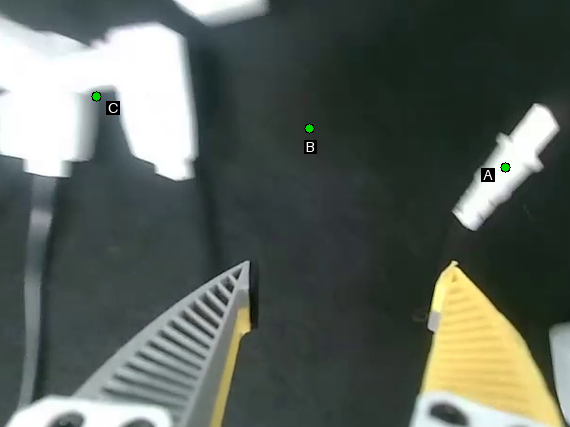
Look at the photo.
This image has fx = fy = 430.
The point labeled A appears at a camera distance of 0.175m.
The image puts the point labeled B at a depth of 0.180m.
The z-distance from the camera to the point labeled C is 0.178m.
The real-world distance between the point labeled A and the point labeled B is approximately 0.080m.
